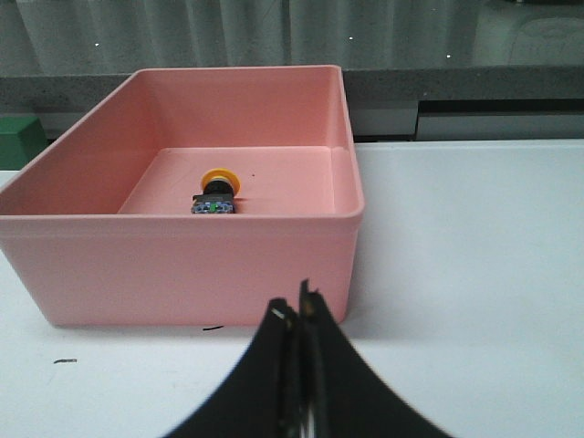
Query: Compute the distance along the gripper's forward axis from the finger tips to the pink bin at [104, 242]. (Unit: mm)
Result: Roughly 152 millimeters.
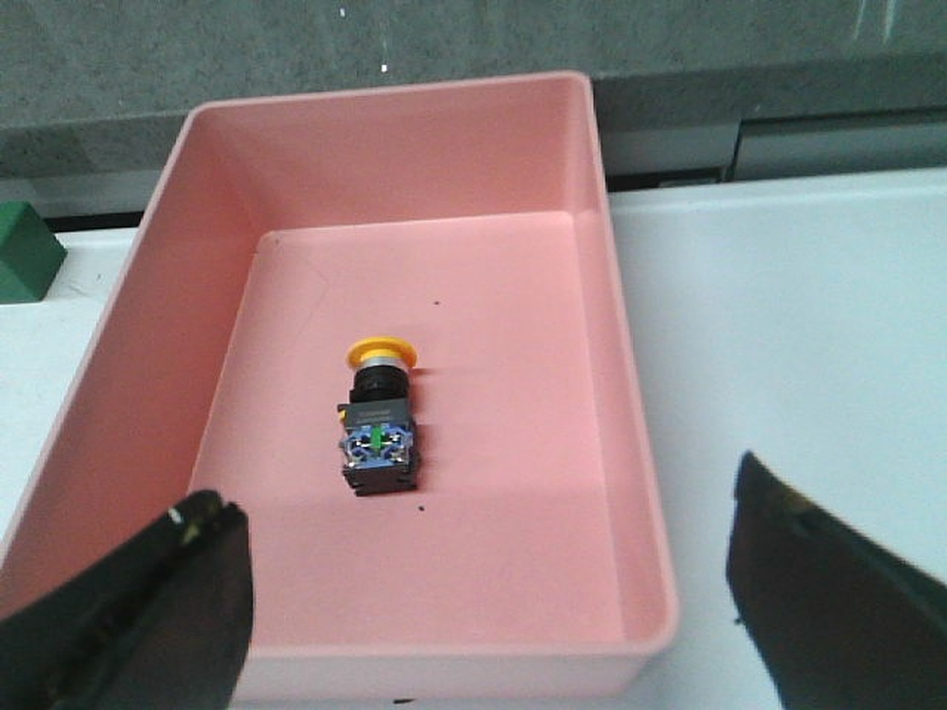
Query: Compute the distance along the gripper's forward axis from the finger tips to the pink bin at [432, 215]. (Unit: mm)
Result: Roughly 392 millimeters.
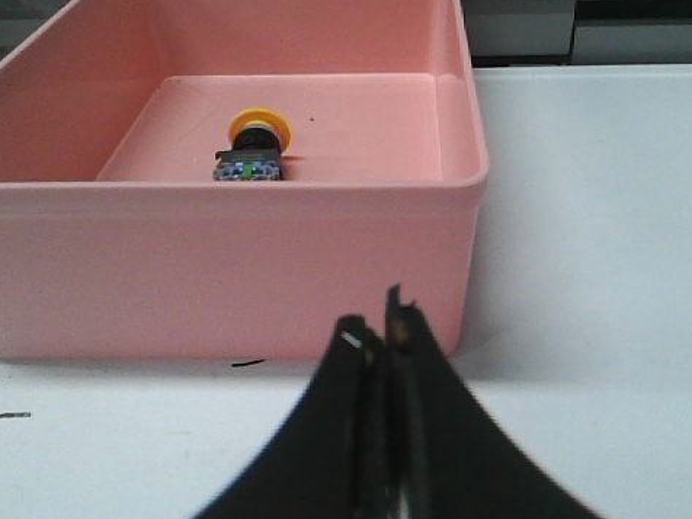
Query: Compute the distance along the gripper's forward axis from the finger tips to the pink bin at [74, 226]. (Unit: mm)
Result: Roughly 152 millimeters.
